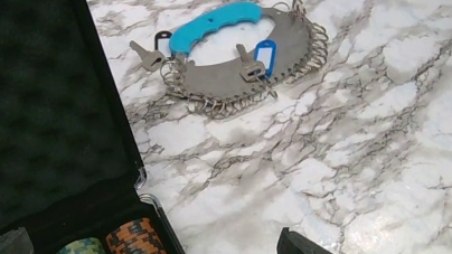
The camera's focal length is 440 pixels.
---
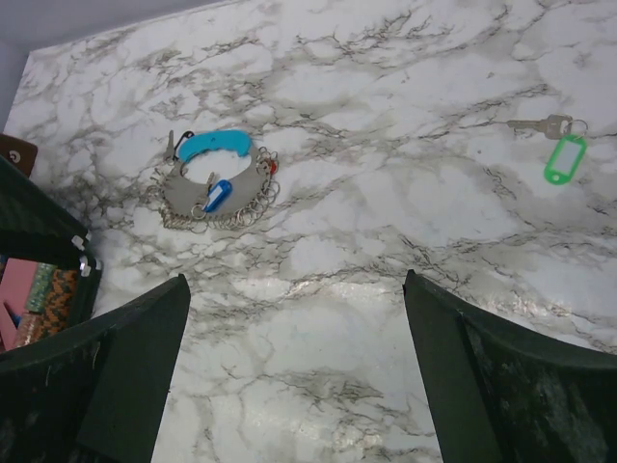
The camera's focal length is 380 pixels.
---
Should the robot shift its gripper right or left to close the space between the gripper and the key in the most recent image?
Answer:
Right
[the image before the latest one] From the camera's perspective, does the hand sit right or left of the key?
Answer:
Right
